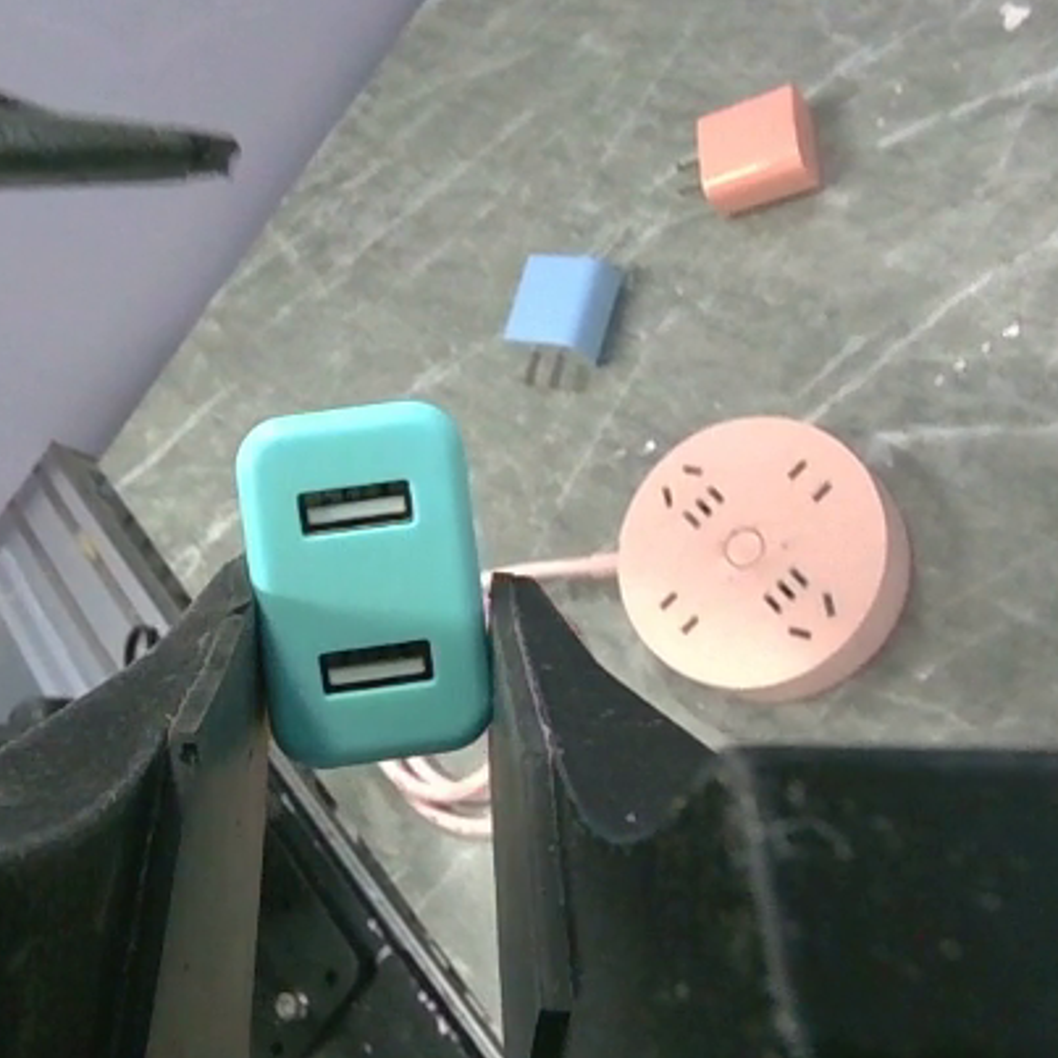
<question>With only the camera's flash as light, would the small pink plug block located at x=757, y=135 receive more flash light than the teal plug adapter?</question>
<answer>no</answer>
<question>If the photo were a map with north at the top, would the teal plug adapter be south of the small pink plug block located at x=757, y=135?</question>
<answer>yes</answer>
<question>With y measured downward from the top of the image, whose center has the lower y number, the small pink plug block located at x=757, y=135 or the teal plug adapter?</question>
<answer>the small pink plug block</answer>
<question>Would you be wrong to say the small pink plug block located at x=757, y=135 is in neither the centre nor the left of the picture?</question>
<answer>no</answer>
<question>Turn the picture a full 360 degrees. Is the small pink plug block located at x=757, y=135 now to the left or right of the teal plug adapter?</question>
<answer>right</answer>
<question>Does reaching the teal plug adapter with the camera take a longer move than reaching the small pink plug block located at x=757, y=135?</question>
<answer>no</answer>
